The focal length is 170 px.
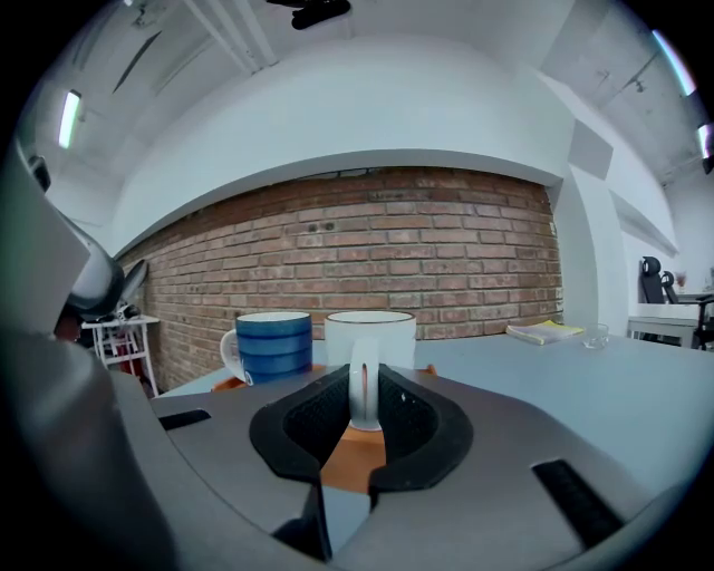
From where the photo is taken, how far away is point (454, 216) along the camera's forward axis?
1.869 feet

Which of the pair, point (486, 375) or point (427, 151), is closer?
point (486, 375)

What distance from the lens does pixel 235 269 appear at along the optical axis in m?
0.661

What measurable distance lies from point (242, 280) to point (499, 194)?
1.165m

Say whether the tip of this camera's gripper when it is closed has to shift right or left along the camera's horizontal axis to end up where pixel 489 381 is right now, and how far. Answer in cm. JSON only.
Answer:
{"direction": "right", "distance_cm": 25.0}

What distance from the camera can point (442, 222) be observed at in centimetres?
57.4

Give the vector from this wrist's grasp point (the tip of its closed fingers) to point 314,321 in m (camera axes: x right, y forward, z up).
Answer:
(-0.177, 0.502, -0.082)

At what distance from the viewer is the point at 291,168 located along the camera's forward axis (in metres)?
0.542

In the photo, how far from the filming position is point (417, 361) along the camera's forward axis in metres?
0.402

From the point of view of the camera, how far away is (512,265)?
1.754 feet

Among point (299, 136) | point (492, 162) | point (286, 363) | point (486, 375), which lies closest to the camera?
point (286, 363)

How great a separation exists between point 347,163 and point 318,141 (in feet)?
0.470

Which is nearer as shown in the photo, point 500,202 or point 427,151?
point 427,151

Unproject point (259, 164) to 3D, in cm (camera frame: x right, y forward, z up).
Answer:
(-41.8, 53.0, 48.6)

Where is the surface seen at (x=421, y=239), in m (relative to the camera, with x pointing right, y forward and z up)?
(0.207, 0.581, 0.167)

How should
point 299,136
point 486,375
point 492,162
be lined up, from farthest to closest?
point 299,136, point 492,162, point 486,375

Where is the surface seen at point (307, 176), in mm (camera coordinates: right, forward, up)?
(-241, 633, 466)

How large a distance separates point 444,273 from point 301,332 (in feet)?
1.809

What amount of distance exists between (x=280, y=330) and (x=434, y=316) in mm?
542

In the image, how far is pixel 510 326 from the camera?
521 millimetres

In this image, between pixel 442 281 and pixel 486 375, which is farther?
pixel 442 281

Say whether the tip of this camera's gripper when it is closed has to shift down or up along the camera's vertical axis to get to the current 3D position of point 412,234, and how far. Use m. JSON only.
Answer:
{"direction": "up", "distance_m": 0.236}

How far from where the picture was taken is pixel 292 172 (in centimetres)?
56.1

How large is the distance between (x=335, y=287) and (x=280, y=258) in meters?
0.260

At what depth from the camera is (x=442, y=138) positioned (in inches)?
17.78

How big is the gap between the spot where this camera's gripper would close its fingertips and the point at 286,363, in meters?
0.064

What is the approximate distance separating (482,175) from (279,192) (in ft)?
2.910
